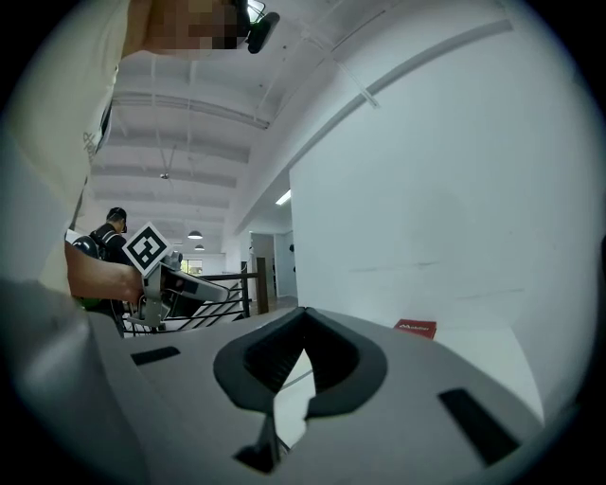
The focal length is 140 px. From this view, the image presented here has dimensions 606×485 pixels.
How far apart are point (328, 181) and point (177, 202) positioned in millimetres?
5341

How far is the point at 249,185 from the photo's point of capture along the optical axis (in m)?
2.593

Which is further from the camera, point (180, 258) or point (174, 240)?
point (174, 240)

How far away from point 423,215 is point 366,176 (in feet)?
1.214

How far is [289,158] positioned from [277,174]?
0.848 ft

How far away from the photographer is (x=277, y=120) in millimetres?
1704

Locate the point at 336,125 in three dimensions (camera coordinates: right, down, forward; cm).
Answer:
(25.7, -87.1, 88.6)

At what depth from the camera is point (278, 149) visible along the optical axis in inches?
62.12

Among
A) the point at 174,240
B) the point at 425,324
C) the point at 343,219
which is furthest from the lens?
the point at 174,240

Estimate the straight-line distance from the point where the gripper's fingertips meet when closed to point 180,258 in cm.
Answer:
27.9

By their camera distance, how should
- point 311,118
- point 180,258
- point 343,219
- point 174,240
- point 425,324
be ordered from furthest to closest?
point 174,240, point 311,118, point 343,219, point 425,324, point 180,258

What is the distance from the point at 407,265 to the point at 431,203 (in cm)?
28.6

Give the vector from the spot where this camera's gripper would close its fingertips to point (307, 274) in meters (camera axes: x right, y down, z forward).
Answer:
(0.046, 0.210, 1.017)

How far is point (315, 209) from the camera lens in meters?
1.065

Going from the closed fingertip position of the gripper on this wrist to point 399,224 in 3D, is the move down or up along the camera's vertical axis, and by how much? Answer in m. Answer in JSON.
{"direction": "up", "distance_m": 0.133}

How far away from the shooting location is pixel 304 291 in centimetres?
114.8

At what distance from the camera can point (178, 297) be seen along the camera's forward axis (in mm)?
199

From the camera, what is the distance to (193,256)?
544.4cm

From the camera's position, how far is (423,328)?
15.87 inches

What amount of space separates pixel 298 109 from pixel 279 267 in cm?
441.7

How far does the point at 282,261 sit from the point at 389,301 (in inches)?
178.09

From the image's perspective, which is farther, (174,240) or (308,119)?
(174,240)

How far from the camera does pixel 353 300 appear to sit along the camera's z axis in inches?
30.13

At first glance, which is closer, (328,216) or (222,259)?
(328,216)

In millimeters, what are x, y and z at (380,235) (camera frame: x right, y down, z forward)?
(386, -30, 659)

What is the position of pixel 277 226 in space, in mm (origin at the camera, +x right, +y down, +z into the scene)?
(-867, -512, 4986)

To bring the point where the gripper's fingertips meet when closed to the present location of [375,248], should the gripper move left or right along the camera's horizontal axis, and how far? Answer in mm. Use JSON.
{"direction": "right", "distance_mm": 376}
